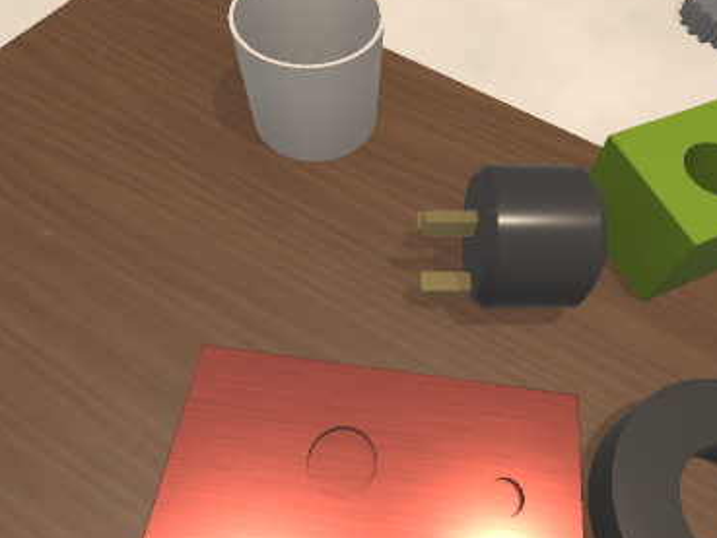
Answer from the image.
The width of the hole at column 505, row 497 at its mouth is 1.0 centimeters.
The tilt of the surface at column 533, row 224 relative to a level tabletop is 23 degrees.
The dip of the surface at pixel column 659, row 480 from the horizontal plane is 0 degrees.
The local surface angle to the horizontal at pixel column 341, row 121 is 88 degrees.
